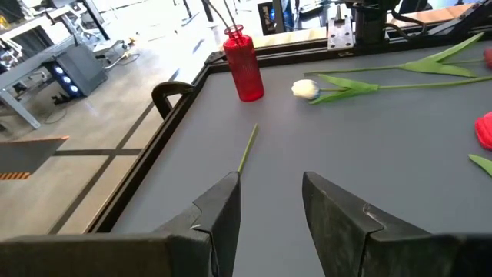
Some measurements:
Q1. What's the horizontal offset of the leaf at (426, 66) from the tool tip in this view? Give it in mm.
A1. right 290

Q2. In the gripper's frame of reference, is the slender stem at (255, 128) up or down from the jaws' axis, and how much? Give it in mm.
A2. down 68

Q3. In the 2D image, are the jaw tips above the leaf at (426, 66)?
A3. No

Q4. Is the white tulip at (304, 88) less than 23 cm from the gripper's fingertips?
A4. No

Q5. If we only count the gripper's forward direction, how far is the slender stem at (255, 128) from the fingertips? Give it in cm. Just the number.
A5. 30.6

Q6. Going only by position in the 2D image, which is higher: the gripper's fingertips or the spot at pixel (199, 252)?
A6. The gripper's fingertips

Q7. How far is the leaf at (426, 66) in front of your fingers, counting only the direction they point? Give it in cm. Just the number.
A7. 33.9

